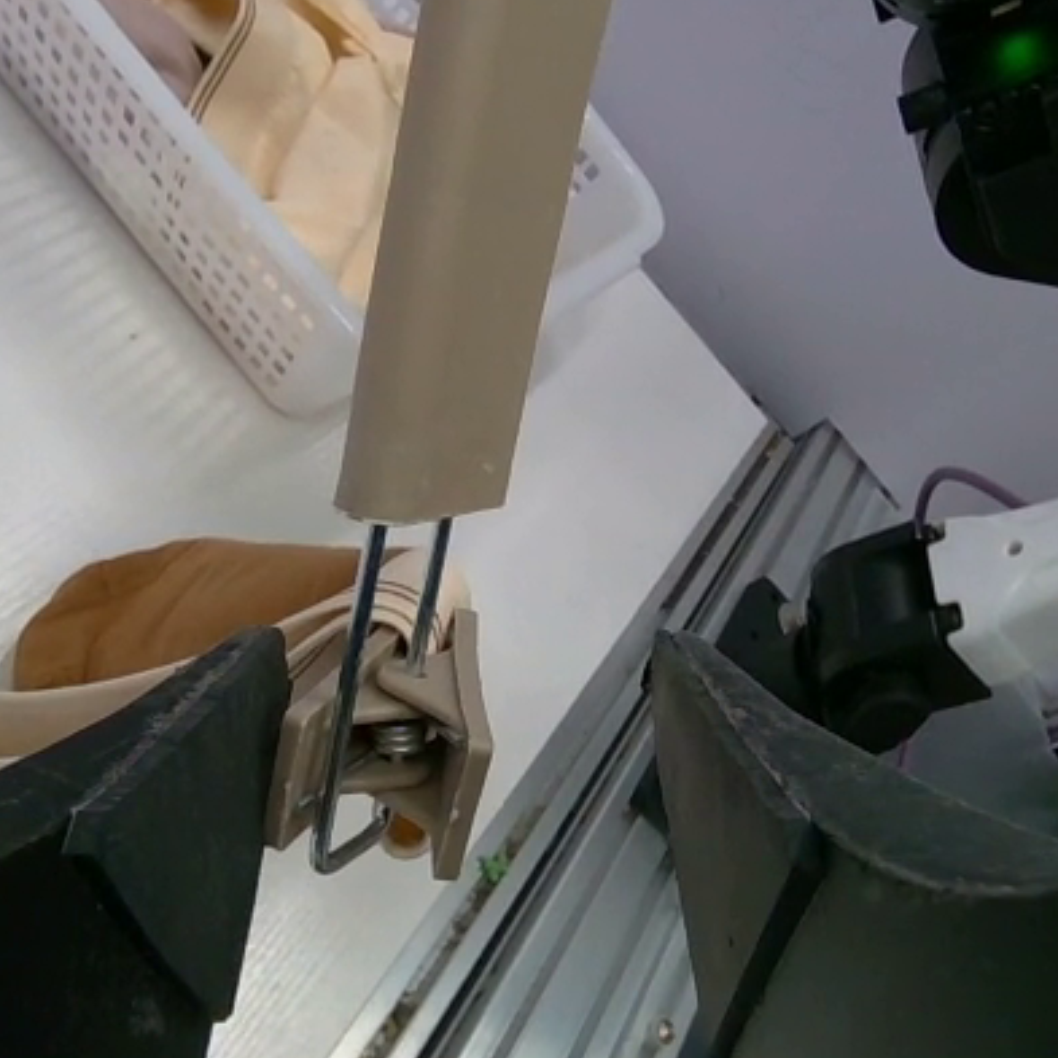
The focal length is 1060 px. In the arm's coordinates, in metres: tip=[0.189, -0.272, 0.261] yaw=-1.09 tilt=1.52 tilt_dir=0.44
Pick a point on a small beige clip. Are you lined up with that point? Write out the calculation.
Small beige clip: at (421, 733)
Where the gripper would land if it went straight down: (431, 674)
Offset right in the picture: about 0.003 m
Offset up in the picture: about -0.006 m
Picture right, in the arm's axes = (cos(yaw), sin(yaw)) = (cos(-1.09), sin(-1.09)) = (0.462, -0.887)
Picture up, in the arm's axes = (-sin(yaw), cos(yaw)) = (0.887, 0.462)
Move = offset right * picture right + offset up * picture up = 0.003 * (0.462, -0.887) + (-0.006) * (0.887, 0.462) = (-0.004, -0.005) m
Target = tip + move = (0.189, -0.272) + (-0.004, -0.005) = (0.185, -0.277) m
Distance to move = sqrt((-0.004)^2 + (-0.005)^2) = 0.006 m
Lined up (within 0.02 m)? 0.006 < 0.02, so yes
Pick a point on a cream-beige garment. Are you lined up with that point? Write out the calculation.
Cream-beige garment: at (289, 74)
Where the gripper would land if it went straight down: (431, 674)
Offset right in the picture: about 0.008 m (as if seen from straight overhead; perspective puts the point's pixel left of the landing spot)
Offset up in the picture: about 0.400 m
Picture right, in the arm's axes = (cos(yaw), sin(yaw)) = (cos(-1.09), sin(-1.09)) = (0.462, -0.887)
Picture up, in the arm's axes = (-sin(yaw), cos(yaw)) = (0.887, 0.462)
Move = offset right * picture right + offset up * picture up = 0.008 * (0.462, -0.887) + 0.400 * (0.887, 0.462) = (0.358, 0.178) m
Target = tip + move = (0.189, -0.272) + (0.358, 0.178) = (0.547, -0.094) m
Distance to move = sqrt(0.358^2 + 0.178^2) = 0.400 m
Lined up (within 0.02 m)? 0.400 >= 0.02, so no
